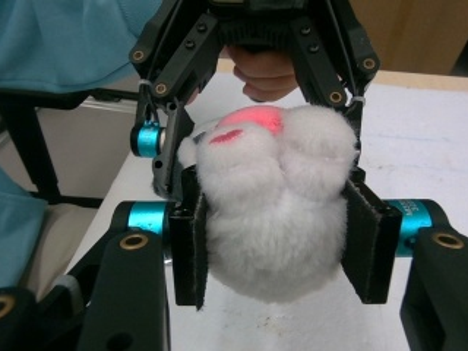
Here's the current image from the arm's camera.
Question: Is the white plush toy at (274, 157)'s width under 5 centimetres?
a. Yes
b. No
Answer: a. Yes

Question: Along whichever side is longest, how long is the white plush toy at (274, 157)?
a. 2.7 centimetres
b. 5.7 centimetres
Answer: b. 5.7 centimetres

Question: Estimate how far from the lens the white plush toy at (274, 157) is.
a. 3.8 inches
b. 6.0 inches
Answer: a. 3.8 inches

